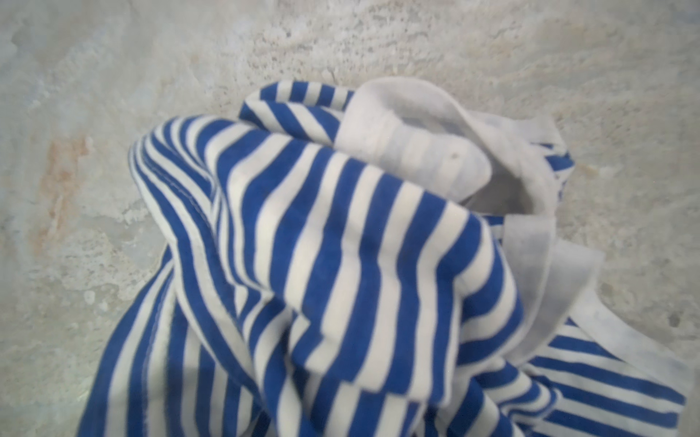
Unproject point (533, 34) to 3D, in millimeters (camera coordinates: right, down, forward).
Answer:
(75, -70, 97)

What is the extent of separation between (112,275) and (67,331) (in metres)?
0.04

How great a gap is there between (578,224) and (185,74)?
0.17 metres

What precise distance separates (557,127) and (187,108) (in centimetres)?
15.4

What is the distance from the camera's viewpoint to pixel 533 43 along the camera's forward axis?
0.10 m

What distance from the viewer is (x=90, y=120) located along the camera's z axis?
0.356 feet

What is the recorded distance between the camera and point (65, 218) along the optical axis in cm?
11.2

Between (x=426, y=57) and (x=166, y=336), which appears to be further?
(x=426, y=57)

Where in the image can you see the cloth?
(341, 246)

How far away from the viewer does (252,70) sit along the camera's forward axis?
0.10 metres

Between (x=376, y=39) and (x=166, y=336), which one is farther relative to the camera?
(x=376, y=39)

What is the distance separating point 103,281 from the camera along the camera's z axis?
0.368ft

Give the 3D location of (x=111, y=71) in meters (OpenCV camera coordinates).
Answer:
(-0.102, -0.062, 0.107)

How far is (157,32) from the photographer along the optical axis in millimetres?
105

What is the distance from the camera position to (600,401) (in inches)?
3.40

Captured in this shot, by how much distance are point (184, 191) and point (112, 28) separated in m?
0.09

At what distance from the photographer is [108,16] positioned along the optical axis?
106mm
